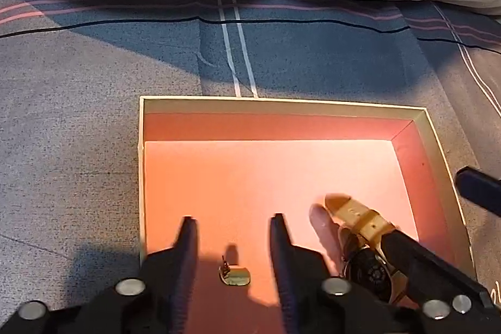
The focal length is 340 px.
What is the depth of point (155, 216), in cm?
19.4
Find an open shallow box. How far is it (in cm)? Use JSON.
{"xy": [289, 105], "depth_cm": 19.8}
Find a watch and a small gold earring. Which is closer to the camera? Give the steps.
Watch: at (366, 251), depth ≈ 16.0 cm
Small gold earring: at (234, 274), depth ≈ 18.7 cm
Comparison: 16.0 < 18.7
Closer: watch
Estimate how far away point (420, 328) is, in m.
0.061
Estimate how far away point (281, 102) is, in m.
0.194
